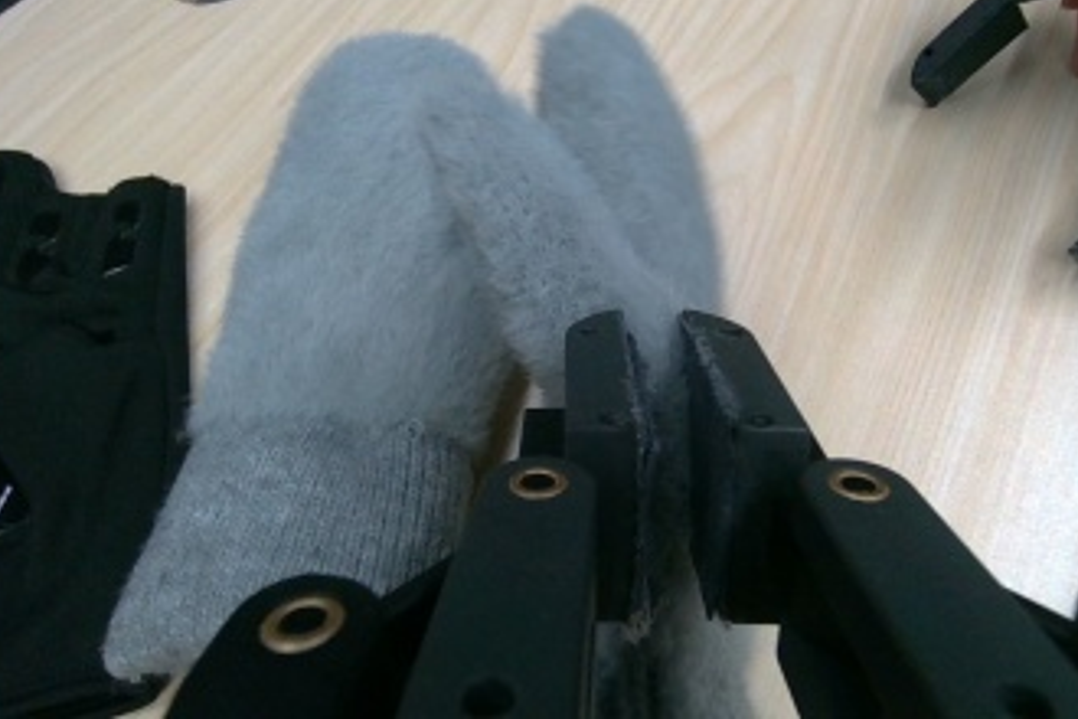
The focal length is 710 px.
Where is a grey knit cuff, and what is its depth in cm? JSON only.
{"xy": [325, 498], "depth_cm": 17.1}
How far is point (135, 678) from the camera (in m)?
0.170
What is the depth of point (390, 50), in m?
0.257
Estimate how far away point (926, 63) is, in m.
0.251
